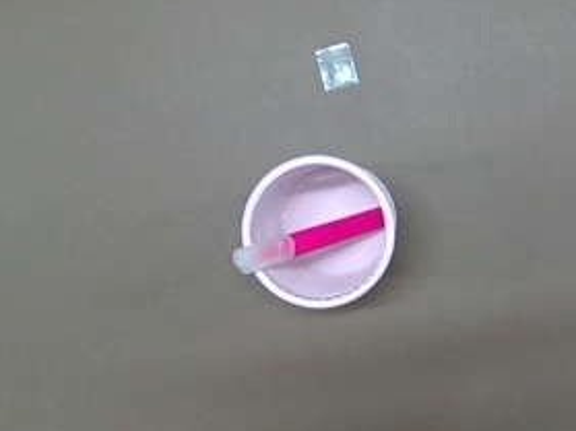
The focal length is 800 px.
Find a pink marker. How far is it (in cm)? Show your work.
Position in the image: (300, 242)
Opposite edges: (237, 263), (383, 218)
Size in pixels = √((383 − 237)² + (263 − 218)²) = 153 px
Physical size ≈ 10.0 cm
Depth = focal length × physical size / size in pixels = 800 × 10.0 / 153 = 52.3 cm
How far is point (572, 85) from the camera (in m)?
0.56
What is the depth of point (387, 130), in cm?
57.0
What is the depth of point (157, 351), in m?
0.59
